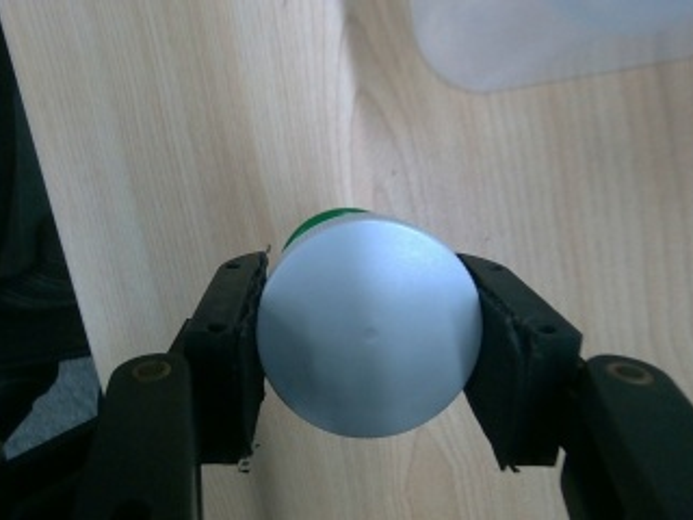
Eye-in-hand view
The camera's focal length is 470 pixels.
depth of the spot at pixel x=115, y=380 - 2.6 inches.
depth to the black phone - Not found.
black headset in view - No.
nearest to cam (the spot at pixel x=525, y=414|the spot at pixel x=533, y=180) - The spot at pixel x=525, y=414.
